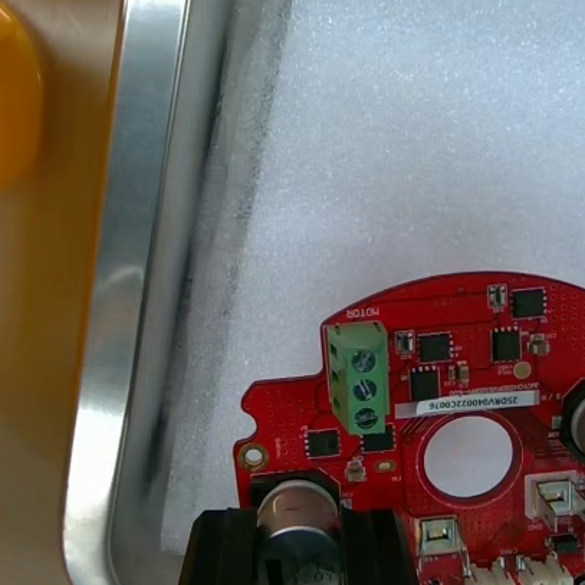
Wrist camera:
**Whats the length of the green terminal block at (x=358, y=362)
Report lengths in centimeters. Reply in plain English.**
The longest side of the green terminal block at (x=358, y=362) is approximately 2.0 cm.

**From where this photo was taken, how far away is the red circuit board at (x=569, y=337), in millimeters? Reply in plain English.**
From the viewpoint of this photo, the red circuit board at (x=569, y=337) is 110 mm away.

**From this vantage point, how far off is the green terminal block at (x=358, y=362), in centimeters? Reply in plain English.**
From the viewpoint of this photo, the green terminal block at (x=358, y=362) is 10.2 cm away.

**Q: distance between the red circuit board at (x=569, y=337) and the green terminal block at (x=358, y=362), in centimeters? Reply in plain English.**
A straight line from the red circuit board at (x=569, y=337) to the green terminal block at (x=358, y=362) would be 4.3 cm long.

